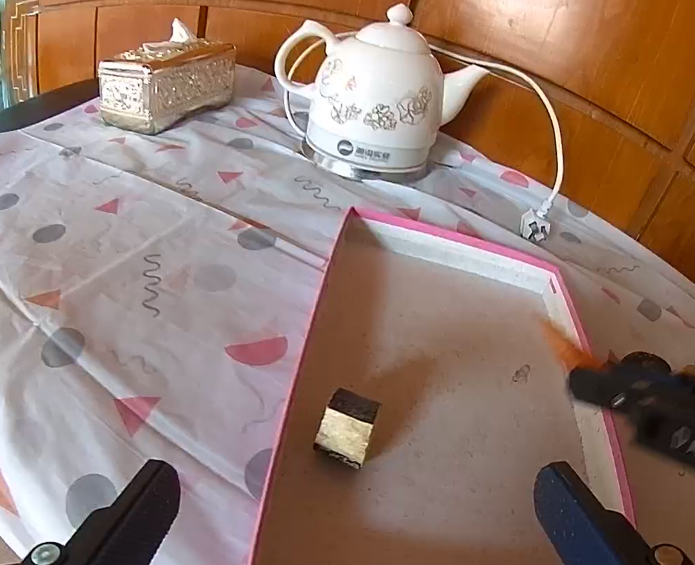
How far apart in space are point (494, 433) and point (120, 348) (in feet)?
0.744

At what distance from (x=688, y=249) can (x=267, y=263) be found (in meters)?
0.534

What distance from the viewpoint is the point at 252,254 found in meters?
0.319

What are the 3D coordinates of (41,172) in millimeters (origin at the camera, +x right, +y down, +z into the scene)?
(-336, -134, 373)

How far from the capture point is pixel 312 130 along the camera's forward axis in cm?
46.2

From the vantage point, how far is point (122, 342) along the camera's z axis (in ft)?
0.749

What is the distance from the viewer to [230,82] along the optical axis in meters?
0.563

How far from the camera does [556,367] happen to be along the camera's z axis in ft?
0.923

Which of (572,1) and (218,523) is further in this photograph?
(572,1)

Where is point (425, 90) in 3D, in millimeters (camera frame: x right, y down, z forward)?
(80, -203, 411)

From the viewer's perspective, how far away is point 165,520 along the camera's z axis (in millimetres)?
91

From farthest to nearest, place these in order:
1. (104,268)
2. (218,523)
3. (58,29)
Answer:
(58,29)
(104,268)
(218,523)

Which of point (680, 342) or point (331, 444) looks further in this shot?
point (680, 342)

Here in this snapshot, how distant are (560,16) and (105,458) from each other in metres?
0.604

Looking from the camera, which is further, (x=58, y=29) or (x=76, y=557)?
(x=58, y=29)

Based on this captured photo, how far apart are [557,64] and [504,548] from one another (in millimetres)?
517

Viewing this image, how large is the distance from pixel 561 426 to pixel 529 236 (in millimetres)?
255

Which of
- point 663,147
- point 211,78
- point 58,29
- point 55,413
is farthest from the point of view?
point 58,29

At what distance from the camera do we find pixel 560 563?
165mm

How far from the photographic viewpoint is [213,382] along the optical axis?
8.70 inches

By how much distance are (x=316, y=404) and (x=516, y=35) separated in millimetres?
493

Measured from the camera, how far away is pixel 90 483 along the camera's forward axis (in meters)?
0.160

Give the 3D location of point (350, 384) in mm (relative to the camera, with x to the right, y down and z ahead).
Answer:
(1, 57, 235)
